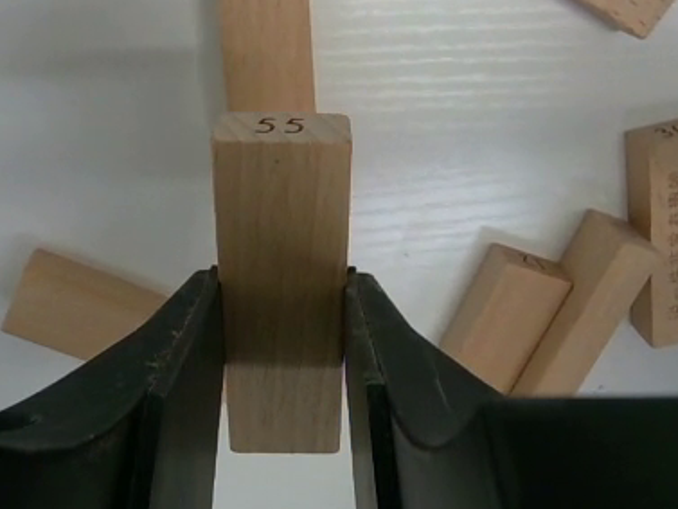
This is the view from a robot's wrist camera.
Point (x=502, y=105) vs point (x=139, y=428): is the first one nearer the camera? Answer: No.
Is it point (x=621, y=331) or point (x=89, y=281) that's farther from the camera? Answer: Point (x=621, y=331).
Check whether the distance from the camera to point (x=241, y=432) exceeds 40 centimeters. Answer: No.
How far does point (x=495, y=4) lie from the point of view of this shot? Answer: ~19.7 centimeters.
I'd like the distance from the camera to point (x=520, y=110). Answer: ~21.3 centimeters.
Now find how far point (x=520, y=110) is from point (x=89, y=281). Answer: ~14.3 centimeters.
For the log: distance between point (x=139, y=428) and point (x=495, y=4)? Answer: ~16.6 centimeters.
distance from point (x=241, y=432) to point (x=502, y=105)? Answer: ~12.4 centimeters.
